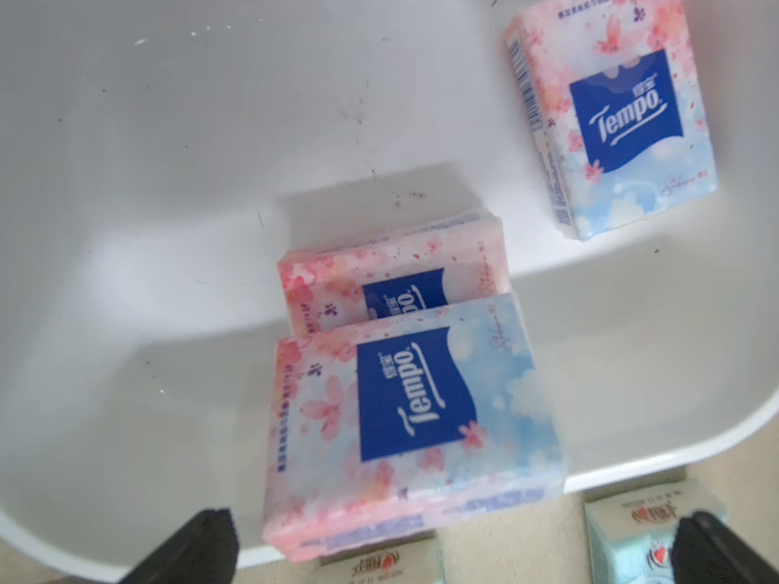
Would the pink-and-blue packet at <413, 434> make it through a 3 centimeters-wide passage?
no

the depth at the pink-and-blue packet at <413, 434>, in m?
approximately 0.116 meters

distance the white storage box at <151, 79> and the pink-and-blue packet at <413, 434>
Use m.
approximately 0.140 meters

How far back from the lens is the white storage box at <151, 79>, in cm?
approximately 15.5 centimeters

